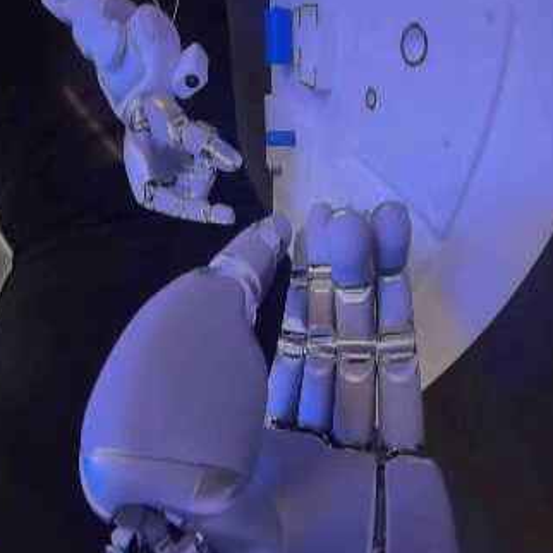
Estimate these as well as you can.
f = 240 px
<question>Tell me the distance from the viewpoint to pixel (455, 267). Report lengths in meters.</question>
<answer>Close to 0.121 meters.</answer>
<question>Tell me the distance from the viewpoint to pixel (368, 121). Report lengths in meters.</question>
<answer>Close to 0.160 meters.</answer>
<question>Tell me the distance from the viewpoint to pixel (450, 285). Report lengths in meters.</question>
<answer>Close to 0.127 meters.</answer>
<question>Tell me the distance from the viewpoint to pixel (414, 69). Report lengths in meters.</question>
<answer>Close to 0.106 meters.</answer>
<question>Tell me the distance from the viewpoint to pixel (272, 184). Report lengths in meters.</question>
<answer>Close to 0.455 meters.</answer>
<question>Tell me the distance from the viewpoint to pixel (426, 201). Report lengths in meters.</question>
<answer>Close to 0.128 meters.</answer>
